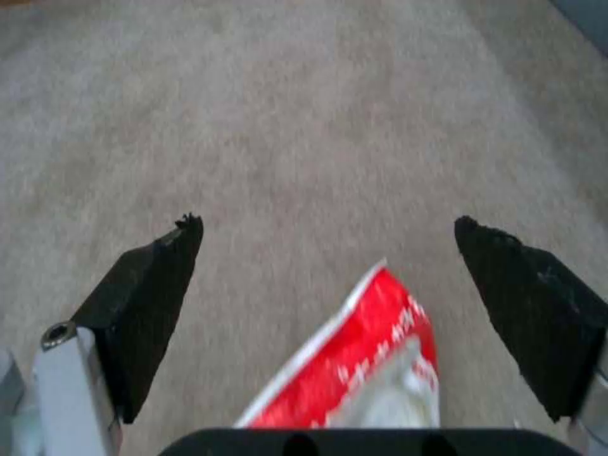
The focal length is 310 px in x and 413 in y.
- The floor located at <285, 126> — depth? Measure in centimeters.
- 40.2cm
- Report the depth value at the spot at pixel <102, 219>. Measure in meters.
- 0.357m
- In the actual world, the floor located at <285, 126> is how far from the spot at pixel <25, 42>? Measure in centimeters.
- 61.8cm
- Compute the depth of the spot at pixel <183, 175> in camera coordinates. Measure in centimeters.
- 37.9cm
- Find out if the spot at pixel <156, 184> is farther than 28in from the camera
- no
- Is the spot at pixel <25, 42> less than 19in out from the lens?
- no
